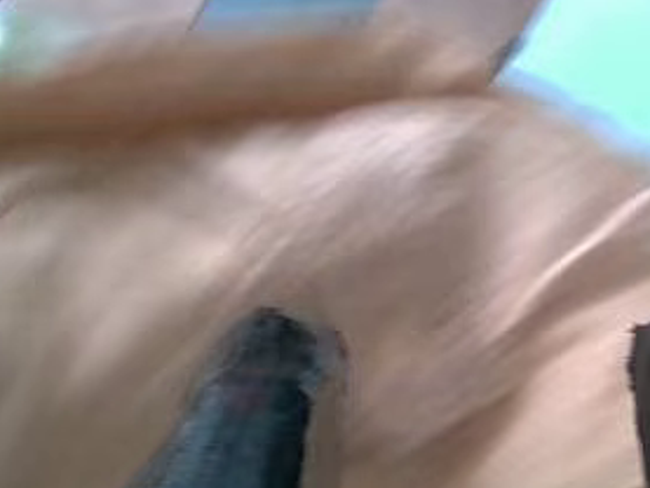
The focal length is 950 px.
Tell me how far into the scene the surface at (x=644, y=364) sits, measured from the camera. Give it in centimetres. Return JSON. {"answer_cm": 9.6}
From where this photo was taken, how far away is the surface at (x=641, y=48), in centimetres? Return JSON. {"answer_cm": 35.3}
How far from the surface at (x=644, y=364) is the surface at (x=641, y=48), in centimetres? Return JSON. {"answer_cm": 28.6}
